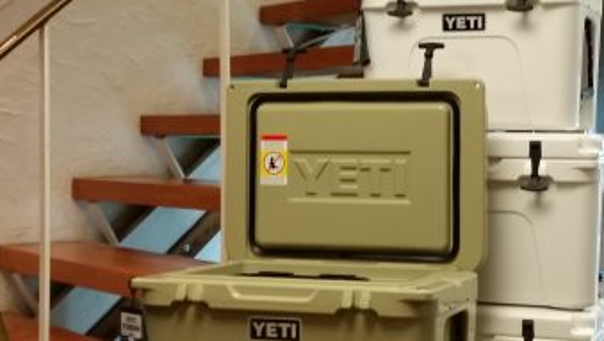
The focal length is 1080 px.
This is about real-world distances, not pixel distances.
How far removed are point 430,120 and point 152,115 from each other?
201 cm

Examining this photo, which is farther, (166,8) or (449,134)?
(166,8)

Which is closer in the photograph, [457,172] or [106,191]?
[457,172]

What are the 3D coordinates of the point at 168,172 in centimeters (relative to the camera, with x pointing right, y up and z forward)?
(-52, 0, 432)

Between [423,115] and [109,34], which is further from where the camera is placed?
[109,34]

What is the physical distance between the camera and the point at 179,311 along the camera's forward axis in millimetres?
2137

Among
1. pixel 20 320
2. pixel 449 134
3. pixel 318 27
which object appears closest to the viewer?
pixel 449 134

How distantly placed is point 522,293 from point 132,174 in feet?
6.74

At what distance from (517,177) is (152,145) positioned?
2.02m

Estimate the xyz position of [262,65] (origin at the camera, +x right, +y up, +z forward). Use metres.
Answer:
(-0.14, 0.38, 3.98)

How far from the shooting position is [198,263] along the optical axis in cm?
331

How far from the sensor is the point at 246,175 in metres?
2.59

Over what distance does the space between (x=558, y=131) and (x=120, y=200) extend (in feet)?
5.73

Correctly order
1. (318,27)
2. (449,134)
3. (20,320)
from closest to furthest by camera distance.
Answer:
1. (449,134)
2. (20,320)
3. (318,27)

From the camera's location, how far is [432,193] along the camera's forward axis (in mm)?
2411

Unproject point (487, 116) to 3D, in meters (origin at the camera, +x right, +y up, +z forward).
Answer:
(0.45, 0.13, 2.60)

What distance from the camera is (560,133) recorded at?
2584mm

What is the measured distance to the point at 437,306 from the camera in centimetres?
202

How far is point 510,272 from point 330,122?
1.90 ft

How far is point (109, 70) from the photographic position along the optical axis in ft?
13.7

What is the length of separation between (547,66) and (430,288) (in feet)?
2.63

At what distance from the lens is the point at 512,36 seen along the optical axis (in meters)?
2.62

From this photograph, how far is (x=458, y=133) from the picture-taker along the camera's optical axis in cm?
242
